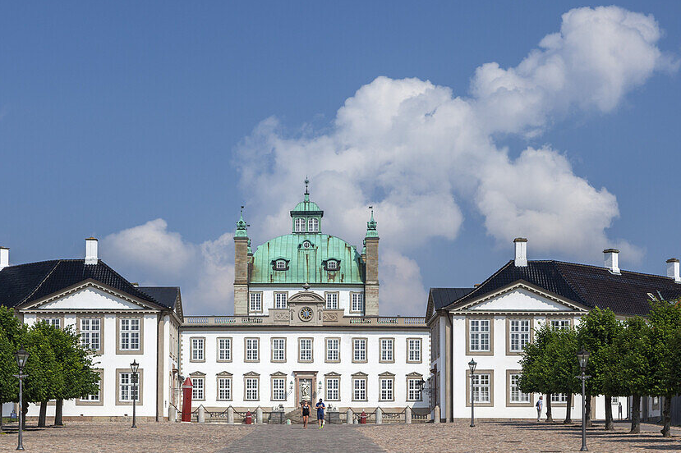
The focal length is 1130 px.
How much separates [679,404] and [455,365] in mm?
17716

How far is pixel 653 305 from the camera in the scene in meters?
53.2

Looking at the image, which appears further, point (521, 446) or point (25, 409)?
point (25, 409)

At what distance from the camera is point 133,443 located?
42276mm

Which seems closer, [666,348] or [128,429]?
[666,348]

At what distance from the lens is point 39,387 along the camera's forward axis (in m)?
53.4

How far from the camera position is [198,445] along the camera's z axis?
41776 mm

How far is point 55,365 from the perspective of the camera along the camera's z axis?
57.7m

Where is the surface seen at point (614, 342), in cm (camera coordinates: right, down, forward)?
(1313, 556, 5463)

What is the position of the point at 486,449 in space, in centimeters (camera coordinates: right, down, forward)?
(495, 756, 3856)

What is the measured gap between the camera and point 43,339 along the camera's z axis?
58.4 metres

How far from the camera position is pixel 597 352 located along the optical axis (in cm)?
5657

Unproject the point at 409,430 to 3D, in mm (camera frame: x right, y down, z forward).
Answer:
(3839, 11383, 63237)

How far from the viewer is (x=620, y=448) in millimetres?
38980

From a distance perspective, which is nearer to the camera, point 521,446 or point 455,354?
point 521,446

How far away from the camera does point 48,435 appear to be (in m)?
49.8

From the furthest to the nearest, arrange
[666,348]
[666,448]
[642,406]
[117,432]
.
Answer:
[642,406], [117,432], [666,348], [666,448]

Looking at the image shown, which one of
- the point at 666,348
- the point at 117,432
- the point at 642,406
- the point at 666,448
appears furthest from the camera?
the point at 642,406

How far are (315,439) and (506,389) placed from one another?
114 feet

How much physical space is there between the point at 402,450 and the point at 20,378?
13.0 m

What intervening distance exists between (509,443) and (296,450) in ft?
31.9

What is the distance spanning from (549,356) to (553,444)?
997 inches

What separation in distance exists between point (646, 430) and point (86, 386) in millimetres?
31184
